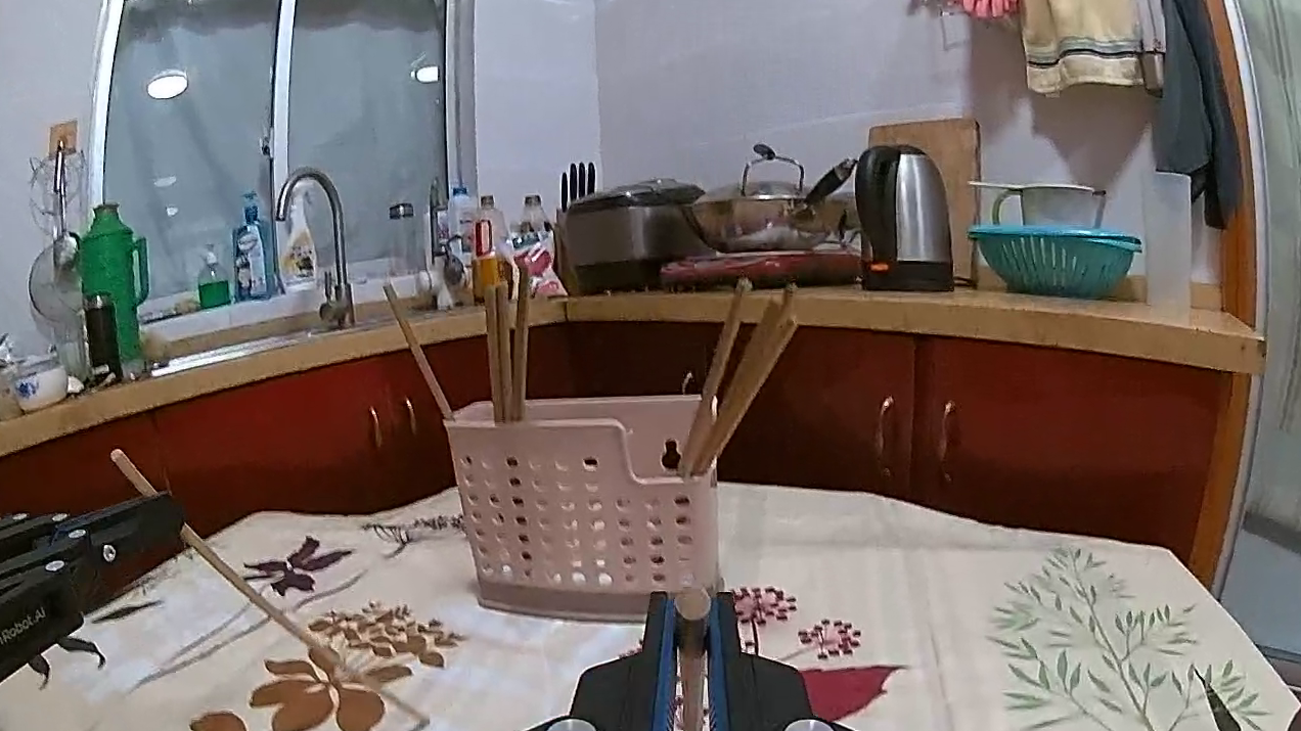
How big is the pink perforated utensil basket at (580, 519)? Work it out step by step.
Real size ≈ 15.8 cm
Opposite edges: (578, 399), (588, 619)
Apparent size = √((588 - 578)² + (619 - 399)²) = 220 px
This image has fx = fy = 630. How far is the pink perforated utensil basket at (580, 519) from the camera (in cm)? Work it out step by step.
Distance = focal length · real size / apparent size = 630 · 15.8 / 220 = 45.2 cm
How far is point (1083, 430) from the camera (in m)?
0.601
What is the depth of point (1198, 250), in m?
0.805
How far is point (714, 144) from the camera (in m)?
1.524
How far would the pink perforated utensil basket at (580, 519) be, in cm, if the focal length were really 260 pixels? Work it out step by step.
Distance = focal length · real size / apparent size = 260 · 15.8 / 220 = 18.7 cm
